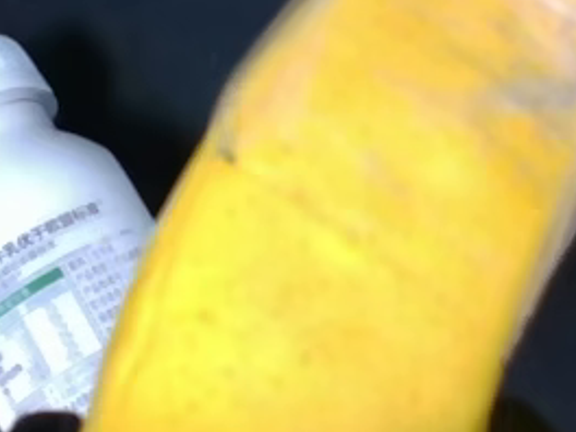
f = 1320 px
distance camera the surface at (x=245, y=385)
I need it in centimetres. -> 8.6 cm
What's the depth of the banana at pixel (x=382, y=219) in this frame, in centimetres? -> 8.9 cm
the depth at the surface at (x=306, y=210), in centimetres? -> 8.9 cm
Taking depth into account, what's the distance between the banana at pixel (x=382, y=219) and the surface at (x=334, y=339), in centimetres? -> 0.9 cm
